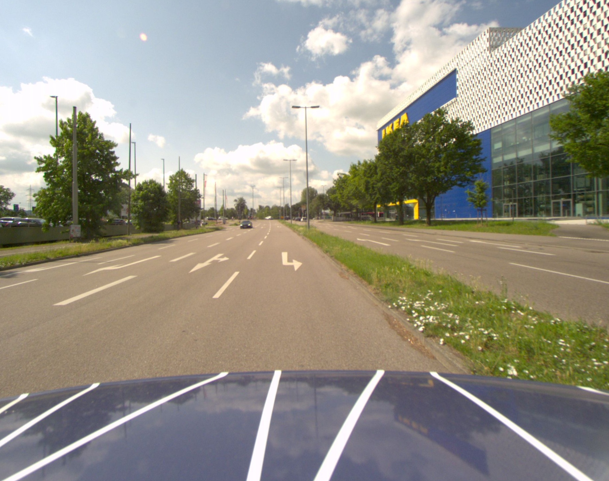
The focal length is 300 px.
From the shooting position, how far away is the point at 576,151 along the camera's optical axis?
22.2 meters

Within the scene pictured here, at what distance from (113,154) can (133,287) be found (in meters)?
21.8

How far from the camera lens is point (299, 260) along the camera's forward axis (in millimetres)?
11937

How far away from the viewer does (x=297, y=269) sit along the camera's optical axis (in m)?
9.95

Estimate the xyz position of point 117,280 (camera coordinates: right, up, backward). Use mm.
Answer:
(-5501, -1173, -8493)

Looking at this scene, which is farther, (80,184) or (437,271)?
(80,184)

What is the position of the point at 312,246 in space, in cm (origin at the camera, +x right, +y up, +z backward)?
(30, -31, -1716)

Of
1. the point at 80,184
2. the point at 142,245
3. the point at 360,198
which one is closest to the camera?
the point at 142,245

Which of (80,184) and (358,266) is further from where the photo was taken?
(80,184)

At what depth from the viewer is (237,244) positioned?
1930cm

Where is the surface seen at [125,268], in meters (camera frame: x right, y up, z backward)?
(-6.60, -1.03, -10.66)

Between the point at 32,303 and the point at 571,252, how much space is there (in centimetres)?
2035

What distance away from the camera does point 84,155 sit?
74.5 feet

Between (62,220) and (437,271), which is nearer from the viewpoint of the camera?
(437,271)

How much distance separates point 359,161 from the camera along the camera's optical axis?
236ft

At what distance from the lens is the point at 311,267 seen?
404 inches

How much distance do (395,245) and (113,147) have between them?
24.1 metres

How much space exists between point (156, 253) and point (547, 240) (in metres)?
23.3

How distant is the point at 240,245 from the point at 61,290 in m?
11.5

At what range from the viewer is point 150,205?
35.3 meters

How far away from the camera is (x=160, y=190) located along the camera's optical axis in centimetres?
3592

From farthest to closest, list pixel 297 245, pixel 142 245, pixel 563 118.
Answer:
pixel 563 118
pixel 142 245
pixel 297 245

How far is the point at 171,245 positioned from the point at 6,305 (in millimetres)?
14372
